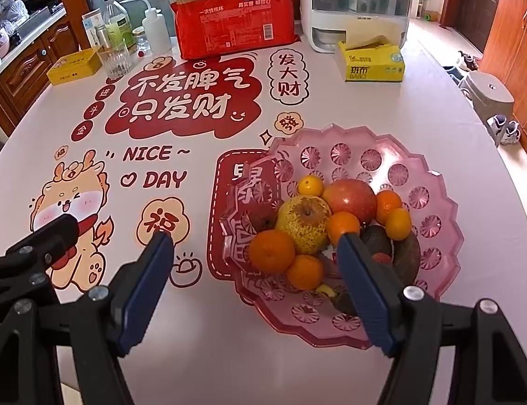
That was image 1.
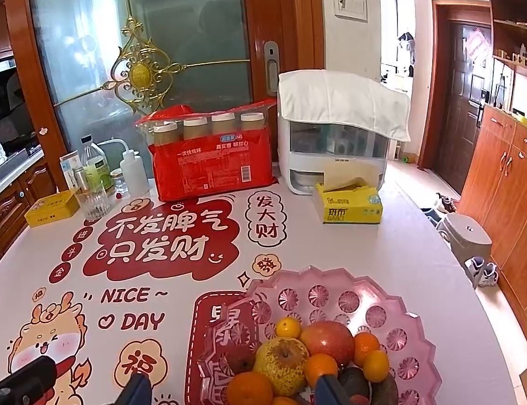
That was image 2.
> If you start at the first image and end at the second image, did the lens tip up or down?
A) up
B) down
A
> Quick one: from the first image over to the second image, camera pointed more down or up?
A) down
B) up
B
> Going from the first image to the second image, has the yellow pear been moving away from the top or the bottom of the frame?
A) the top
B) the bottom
A
